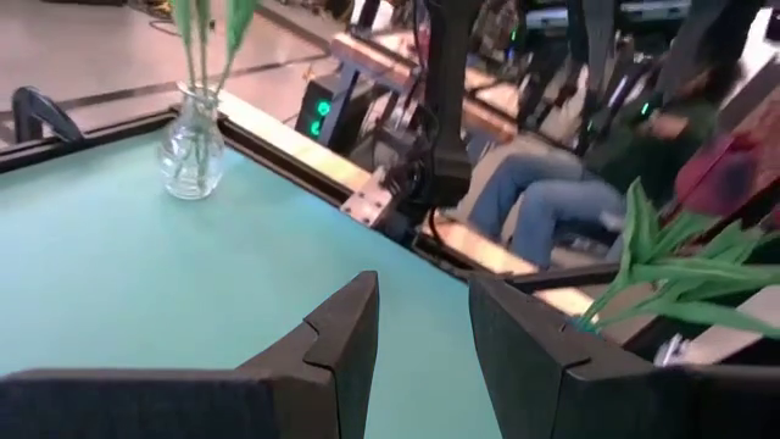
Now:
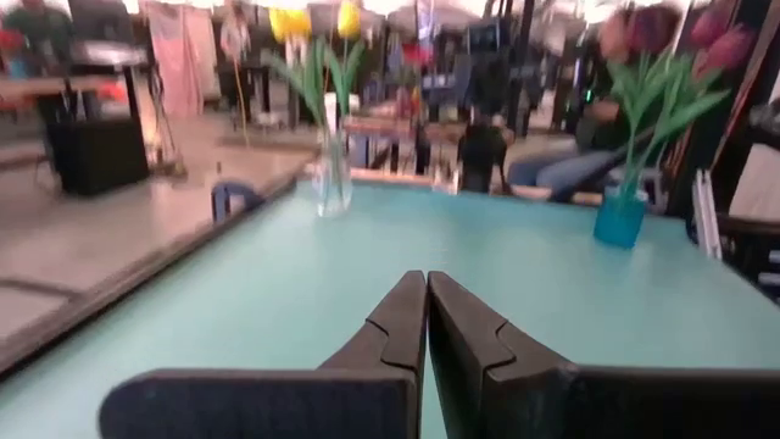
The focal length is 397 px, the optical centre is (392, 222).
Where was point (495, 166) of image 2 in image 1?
[432, 211]
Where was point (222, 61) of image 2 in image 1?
out of view
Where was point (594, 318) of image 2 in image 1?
out of view
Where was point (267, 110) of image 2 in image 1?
out of view
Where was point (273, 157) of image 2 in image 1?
[279, 39]
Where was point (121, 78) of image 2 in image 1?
out of view
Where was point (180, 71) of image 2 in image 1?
out of view
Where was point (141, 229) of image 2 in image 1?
[90, 61]
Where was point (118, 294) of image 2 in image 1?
out of view
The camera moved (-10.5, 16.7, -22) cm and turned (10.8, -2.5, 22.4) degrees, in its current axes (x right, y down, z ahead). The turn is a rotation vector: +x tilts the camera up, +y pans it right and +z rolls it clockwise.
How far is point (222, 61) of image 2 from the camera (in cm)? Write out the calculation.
Same point in image 1: out of view, so can't triangulate
Estimated depth ≈ 520.2 cm
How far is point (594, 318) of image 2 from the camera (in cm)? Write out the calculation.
Same point in image 1: out of view, so can't triangulate
Estimated depth ≈ 43.4 cm
